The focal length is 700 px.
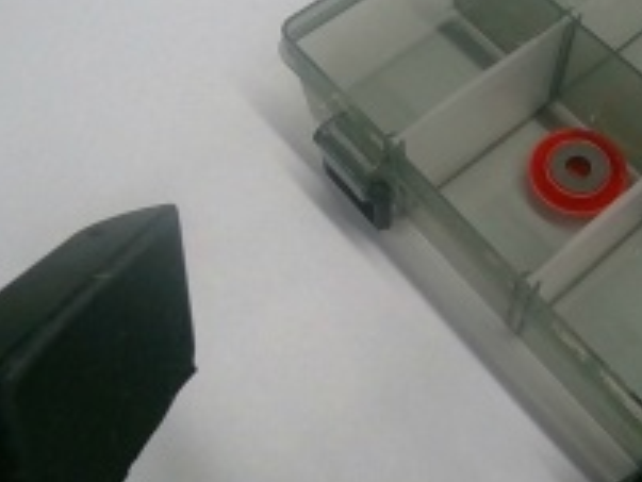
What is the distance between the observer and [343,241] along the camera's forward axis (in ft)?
0.680

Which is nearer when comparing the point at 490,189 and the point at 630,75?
the point at 630,75

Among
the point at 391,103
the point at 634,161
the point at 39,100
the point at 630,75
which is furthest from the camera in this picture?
the point at 39,100

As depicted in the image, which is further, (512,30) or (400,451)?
(512,30)

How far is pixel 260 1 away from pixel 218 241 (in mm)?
92

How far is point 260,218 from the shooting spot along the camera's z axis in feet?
0.704

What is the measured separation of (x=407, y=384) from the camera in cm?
18.8

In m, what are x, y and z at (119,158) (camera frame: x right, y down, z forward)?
(-0.061, -0.026, 0.230)

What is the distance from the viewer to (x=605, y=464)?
0.171 meters

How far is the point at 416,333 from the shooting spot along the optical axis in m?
0.193

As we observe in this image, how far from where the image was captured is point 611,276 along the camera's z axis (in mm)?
188

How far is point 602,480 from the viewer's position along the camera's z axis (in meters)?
0.170

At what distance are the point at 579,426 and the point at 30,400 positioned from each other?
0.147m

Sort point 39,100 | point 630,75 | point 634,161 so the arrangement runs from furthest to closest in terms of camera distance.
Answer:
point 39,100
point 634,161
point 630,75

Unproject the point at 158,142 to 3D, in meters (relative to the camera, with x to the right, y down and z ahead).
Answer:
(-0.050, -0.032, 0.231)

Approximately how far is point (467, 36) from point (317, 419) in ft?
0.433

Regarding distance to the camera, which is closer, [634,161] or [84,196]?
[634,161]

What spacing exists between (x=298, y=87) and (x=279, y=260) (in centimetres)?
6.1

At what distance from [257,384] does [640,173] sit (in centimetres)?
12.7

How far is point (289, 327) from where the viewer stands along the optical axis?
0.656ft

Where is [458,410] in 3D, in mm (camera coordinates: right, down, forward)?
(37, 45, 183)

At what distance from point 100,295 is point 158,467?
4.95 inches

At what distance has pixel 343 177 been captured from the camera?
191 millimetres
